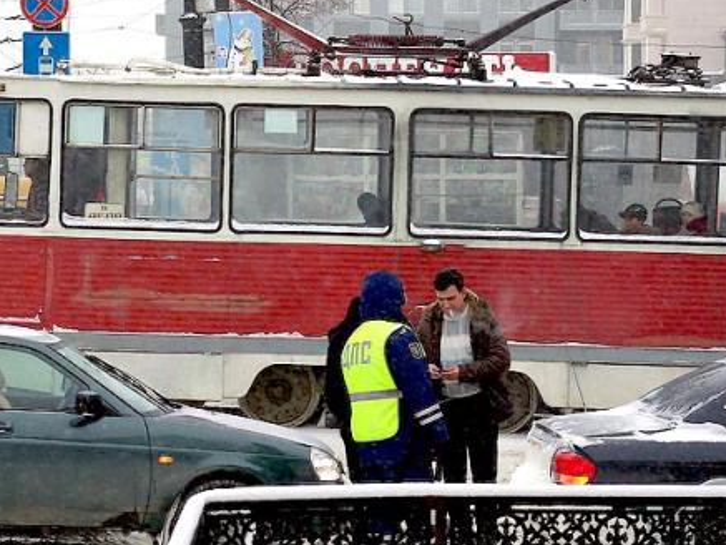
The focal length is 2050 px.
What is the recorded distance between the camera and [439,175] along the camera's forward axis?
17.1 m

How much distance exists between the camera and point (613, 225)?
1710cm

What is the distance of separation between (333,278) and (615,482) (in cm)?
771

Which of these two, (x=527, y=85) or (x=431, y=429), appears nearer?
(x=431, y=429)

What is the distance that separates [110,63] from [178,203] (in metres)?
1.47

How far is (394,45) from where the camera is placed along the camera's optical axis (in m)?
17.5

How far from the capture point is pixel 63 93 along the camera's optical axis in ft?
55.8

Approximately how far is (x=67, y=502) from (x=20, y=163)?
642 cm

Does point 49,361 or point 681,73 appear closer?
point 49,361

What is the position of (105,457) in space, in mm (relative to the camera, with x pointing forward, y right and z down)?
(11194, -1406, 1011)

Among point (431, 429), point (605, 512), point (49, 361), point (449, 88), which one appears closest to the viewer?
point (605, 512)

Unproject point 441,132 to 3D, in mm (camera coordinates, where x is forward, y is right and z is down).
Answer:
(17038, 649, -1165)

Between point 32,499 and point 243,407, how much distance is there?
6551mm

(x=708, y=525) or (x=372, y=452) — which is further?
(x=372, y=452)

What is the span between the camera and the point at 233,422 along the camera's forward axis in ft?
37.6

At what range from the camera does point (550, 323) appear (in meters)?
17.3

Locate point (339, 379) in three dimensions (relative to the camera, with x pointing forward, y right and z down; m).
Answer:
(9.91, -0.11, 0.52)

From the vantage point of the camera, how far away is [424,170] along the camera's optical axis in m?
17.0

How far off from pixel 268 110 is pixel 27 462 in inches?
251

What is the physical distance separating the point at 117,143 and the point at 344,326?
7.43 m

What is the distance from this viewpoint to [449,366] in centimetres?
1194

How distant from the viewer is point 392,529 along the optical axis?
23.4 feet

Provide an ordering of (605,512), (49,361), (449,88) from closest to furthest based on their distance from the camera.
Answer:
(605,512) → (49,361) → (449,88)
